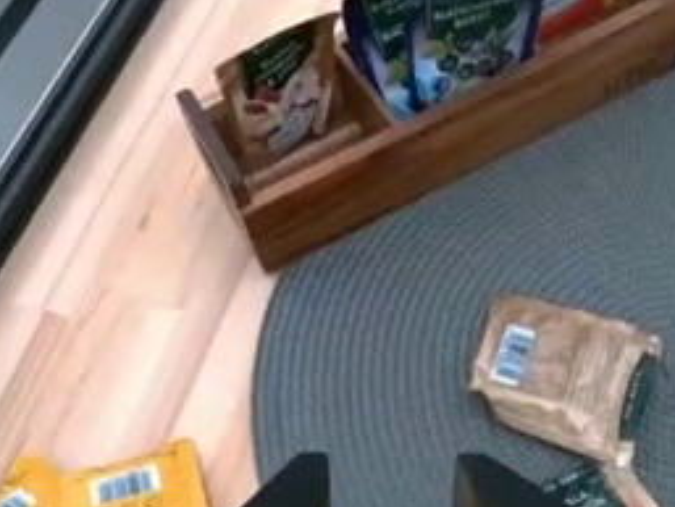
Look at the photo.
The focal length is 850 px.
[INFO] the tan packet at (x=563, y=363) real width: 7.3 centimetres
